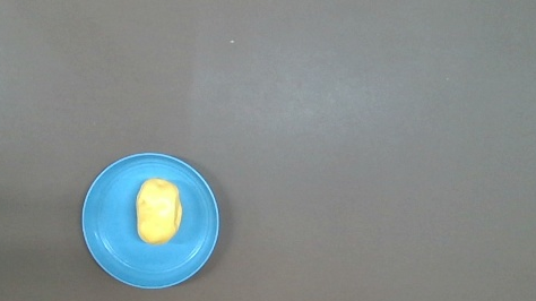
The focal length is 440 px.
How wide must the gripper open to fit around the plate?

Around 19.7 cm, I'd say.

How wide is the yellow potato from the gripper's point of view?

Best guess: 6.1 cm.

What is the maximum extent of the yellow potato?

Best guess, 9.0 cm.

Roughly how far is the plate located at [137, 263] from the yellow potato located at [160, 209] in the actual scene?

Estimated: 10.3 cm.

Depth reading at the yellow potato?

Somewhere near 60.3 cm.

